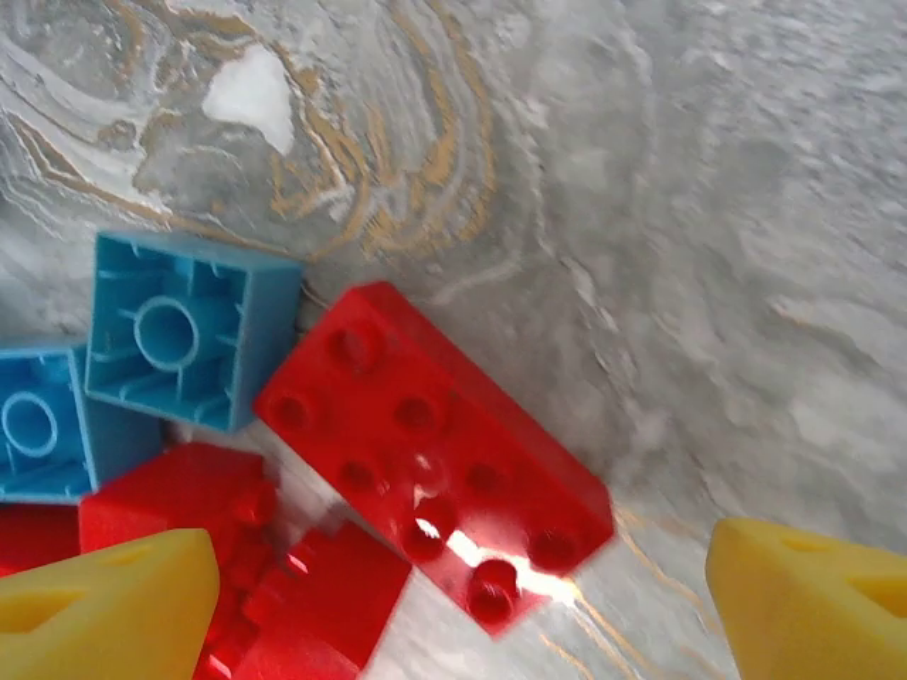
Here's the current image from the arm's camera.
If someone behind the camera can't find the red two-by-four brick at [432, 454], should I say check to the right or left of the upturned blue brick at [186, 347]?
Right.
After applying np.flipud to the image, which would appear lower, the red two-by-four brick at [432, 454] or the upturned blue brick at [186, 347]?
The upturned blue brick.
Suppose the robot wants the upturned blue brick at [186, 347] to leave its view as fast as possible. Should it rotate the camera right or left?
Right.
